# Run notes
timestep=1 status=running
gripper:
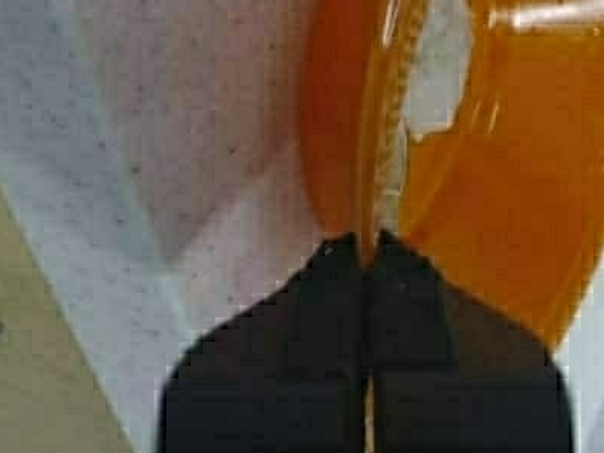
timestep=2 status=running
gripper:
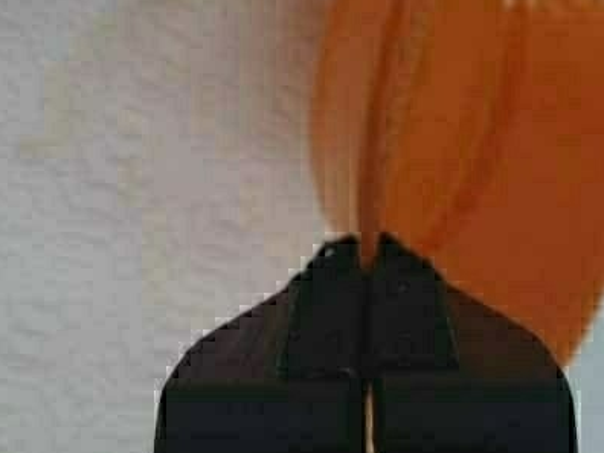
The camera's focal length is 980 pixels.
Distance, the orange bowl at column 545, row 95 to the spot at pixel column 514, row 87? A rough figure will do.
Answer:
around 1 cm
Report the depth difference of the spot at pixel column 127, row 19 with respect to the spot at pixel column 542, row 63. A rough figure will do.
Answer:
around -6 cm
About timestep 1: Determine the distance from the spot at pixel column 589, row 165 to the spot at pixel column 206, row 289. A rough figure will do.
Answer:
around 13 cm
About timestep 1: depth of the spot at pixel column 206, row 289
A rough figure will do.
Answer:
around 20 cm
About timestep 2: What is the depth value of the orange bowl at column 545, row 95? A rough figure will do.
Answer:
around 25 cm
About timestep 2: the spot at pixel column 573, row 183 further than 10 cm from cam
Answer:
yes
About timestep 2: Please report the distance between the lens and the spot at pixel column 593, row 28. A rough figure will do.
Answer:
around 25 cm
